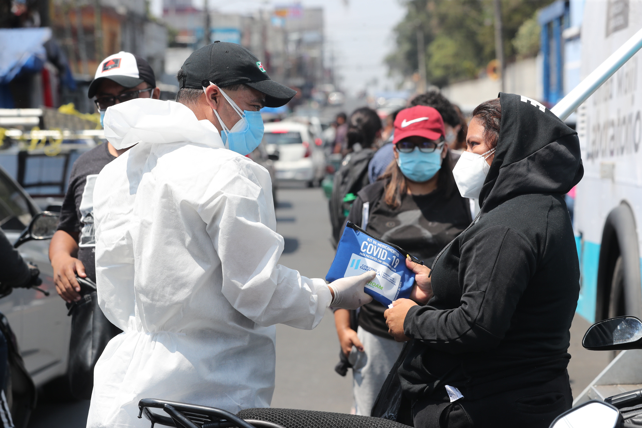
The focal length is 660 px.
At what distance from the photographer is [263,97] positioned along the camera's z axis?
2238mm

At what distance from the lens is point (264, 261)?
1.87 m

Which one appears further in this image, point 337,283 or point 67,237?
point 67,237

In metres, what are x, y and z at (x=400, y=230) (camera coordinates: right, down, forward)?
(0.38, 0.08, 3.13)

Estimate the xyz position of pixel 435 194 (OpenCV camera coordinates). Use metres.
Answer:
(0.56, -0.10, 3.22)

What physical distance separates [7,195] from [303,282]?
12.4 ft

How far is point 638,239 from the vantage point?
141 inches

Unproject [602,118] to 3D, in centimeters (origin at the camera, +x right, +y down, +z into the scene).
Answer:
(188, -63, 437)

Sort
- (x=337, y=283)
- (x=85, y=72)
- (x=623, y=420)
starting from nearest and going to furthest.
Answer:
(x=623, y=420) → (x=337, y=283) → (x=85, y=72)

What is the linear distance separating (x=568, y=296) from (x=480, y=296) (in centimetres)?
30

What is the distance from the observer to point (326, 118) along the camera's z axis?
51125 mm

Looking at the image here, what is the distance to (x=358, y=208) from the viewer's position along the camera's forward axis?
3348mm

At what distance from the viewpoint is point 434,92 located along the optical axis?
4.63 meters

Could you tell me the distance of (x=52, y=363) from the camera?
465cm

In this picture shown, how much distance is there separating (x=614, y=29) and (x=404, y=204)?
202 cm

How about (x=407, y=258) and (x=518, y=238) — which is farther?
(x=407, y=258)

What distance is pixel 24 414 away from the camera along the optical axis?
3494 mm

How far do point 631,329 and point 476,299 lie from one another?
52 centimetres

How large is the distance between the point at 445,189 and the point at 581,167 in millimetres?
1154

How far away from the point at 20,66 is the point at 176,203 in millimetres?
14953

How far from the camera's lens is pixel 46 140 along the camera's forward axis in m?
7.72

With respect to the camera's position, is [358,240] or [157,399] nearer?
[157,399]

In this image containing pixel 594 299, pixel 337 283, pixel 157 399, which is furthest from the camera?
pixel 594 299
